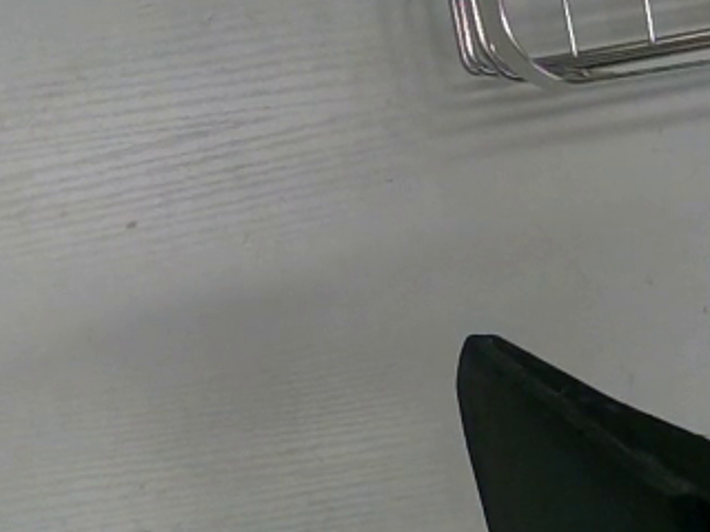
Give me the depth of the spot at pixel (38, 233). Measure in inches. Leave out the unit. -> 12.9
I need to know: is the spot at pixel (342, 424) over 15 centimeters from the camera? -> Yes
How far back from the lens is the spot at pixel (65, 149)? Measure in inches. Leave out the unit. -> 12.9
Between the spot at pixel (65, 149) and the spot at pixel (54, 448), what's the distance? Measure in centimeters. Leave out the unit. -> 11.9
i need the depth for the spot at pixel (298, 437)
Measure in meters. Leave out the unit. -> 0.347
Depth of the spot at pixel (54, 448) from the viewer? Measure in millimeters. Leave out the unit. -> 333
